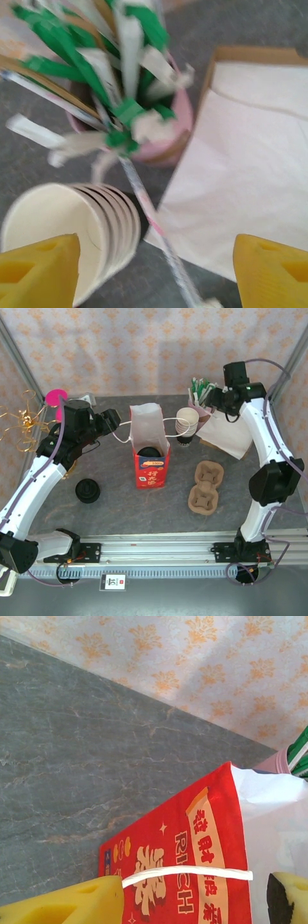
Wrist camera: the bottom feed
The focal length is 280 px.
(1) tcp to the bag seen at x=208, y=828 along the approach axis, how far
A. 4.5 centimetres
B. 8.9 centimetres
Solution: B
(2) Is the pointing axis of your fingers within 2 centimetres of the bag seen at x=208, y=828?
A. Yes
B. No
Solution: B
